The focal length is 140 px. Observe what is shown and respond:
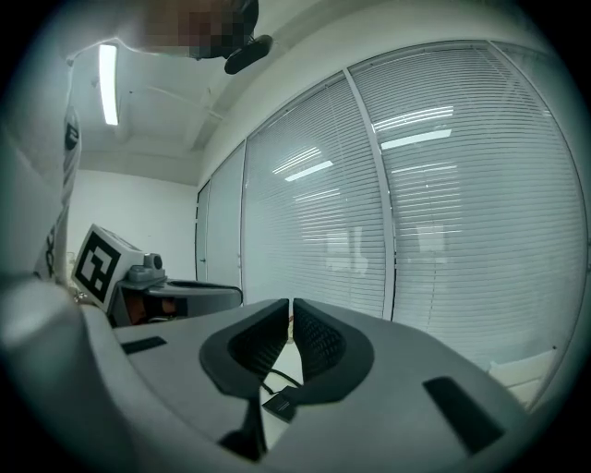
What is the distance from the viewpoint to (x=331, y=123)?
67.7 cm

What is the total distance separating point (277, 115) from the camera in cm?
100.8

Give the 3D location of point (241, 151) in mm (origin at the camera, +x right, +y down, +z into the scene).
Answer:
(-619, -938, 1390)

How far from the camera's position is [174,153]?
7.766 feet

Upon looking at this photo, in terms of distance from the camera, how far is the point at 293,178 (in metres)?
0.84

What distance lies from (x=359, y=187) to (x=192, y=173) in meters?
3.66

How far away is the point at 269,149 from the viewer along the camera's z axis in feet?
3.40

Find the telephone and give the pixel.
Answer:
(280, 403)

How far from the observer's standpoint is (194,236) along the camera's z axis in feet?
8.66

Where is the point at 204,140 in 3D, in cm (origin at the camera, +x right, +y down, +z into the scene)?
(-217.6, -220.9, 260.5)

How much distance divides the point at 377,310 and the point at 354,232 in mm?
357

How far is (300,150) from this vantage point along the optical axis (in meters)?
0.81

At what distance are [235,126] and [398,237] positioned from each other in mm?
2349

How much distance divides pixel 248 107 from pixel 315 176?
1.71m

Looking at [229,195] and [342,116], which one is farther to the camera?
[229,195]

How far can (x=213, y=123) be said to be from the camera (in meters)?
2.19

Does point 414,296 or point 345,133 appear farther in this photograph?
point 345,133

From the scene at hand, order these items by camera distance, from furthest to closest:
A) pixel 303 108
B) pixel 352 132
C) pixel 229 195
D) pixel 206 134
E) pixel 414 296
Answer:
1. pixel 206 134
2. pixel 229 195
3. pixel 303 108
4. pixel 352 132
5. pixel 414 296
